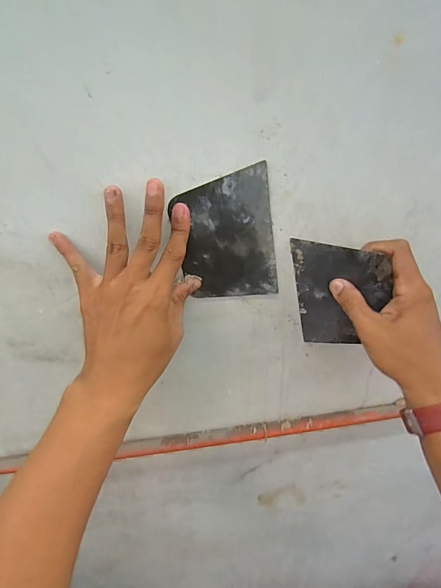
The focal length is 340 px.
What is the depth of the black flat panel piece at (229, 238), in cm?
35.1
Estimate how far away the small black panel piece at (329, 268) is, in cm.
37.6
